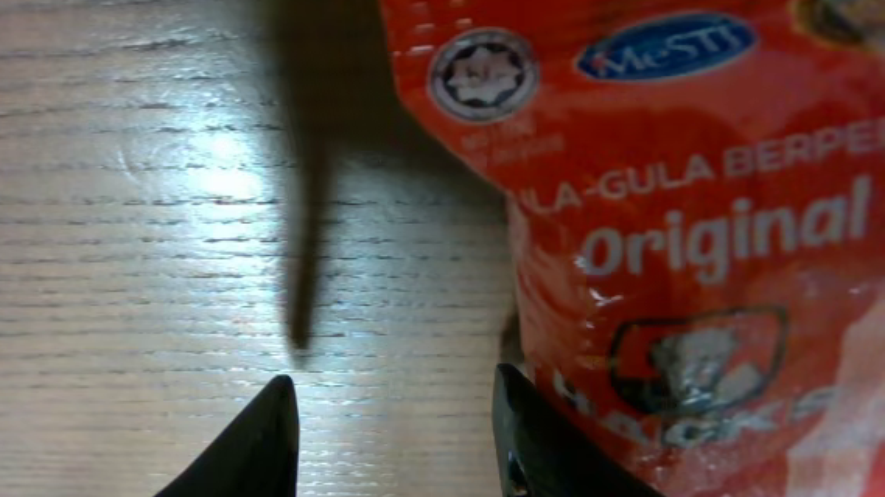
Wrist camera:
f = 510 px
finger-to-red snack packet at <668, 185> gap - 0.063 meters
